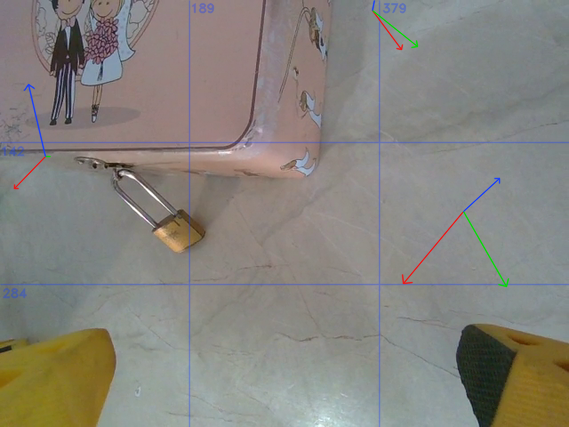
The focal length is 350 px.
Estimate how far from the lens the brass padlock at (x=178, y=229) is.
25.0 centimeters
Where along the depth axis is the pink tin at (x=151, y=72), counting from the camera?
18.3 centimeters
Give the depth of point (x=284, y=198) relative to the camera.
23.9 centimeters
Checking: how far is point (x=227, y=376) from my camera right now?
24.8 centimeters
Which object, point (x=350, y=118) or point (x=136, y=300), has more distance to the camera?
point (x=136, y=300)
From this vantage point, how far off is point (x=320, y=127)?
22.8 centimeters
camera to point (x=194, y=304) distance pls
26.5 centimeters
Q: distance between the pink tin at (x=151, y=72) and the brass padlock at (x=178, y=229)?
10.9 centimeters
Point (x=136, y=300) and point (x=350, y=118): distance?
22.3 centimeters
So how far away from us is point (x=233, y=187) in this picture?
25.7 centimeters
